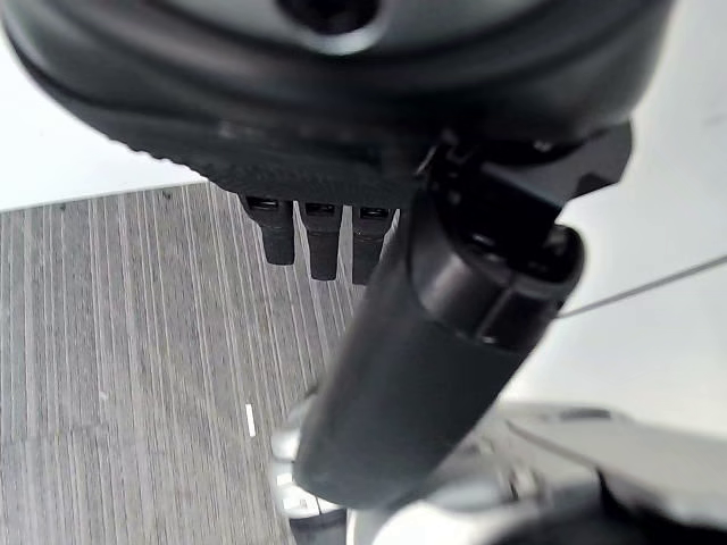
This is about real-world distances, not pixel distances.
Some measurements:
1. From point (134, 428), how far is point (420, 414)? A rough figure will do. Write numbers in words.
Seventy-one centimetres.
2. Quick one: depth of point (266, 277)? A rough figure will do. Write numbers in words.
Sixty-eight centimetres.
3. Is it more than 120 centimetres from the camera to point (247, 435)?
Nope.
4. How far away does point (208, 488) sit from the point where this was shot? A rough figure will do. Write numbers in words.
Fifty-eight centimetres.
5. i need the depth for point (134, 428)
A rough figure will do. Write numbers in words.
Fifty-nine centimetres.
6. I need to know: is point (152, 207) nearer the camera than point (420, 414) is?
Nope.
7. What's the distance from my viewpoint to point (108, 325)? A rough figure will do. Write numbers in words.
Sixty-three centimetres.
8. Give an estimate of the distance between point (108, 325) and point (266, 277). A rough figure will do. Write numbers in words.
Twenty-nine centimetres.
